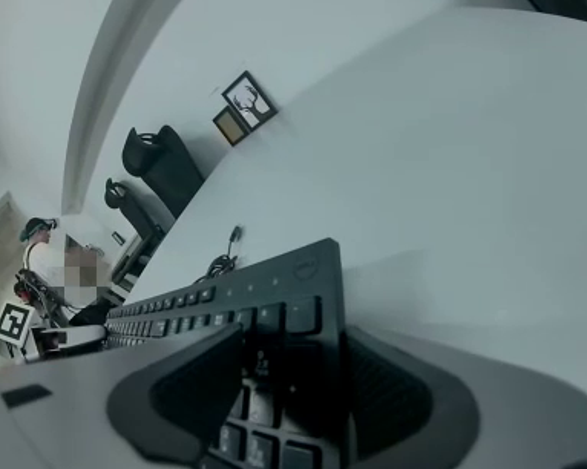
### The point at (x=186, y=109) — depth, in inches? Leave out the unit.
35.4

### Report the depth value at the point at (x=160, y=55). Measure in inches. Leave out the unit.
28.7

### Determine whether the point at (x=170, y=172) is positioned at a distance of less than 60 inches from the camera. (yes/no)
Yes.

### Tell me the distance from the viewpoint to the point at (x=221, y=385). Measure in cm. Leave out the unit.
9.6

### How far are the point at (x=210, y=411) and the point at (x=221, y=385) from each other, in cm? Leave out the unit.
1.3

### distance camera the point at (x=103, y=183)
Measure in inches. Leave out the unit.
55.9

